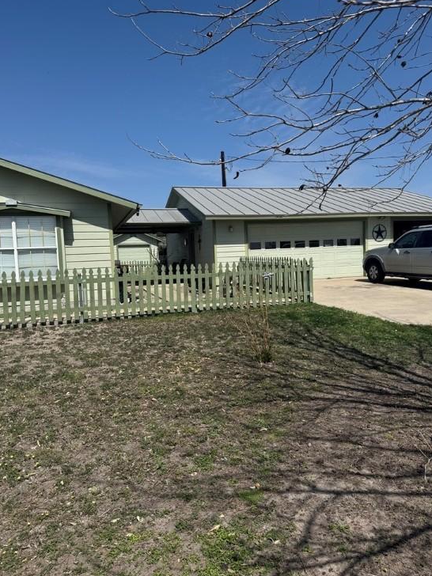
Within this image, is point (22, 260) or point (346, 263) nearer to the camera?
point (22, 260)

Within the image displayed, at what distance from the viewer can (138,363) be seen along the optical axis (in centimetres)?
587

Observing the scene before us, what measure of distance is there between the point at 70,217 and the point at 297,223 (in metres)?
11.0

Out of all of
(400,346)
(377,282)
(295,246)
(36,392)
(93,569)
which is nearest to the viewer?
(93,569)

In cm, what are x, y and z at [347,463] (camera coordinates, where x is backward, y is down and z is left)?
(-318, 131, -99)

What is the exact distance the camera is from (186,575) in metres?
2.15

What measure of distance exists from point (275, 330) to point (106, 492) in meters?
5.25

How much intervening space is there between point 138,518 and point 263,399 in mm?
2109

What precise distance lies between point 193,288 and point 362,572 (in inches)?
318

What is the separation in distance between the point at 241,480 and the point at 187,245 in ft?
64.6

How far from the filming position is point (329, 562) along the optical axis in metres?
2.24

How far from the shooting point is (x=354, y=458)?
3243 mm

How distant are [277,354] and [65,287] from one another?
5091mm

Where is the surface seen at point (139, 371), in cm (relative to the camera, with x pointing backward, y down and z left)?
(-550, 108, 99)

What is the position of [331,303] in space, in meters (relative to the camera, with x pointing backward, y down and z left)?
(-10.87, 0.39, -2.98)

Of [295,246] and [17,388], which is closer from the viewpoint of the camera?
[17,388]

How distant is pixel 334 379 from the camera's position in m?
5.01

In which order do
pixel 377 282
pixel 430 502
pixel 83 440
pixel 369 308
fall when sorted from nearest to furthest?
1. pixel 430 502
2. pixel 83 440
3. pixel 369 308
4. pixel 377 282

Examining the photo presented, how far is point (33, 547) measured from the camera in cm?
239

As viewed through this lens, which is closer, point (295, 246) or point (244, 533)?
point (244, 533)

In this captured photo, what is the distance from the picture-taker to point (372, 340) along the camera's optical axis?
6.83 metres

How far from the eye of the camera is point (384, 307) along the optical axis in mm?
9932

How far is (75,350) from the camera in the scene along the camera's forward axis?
21.9 feet
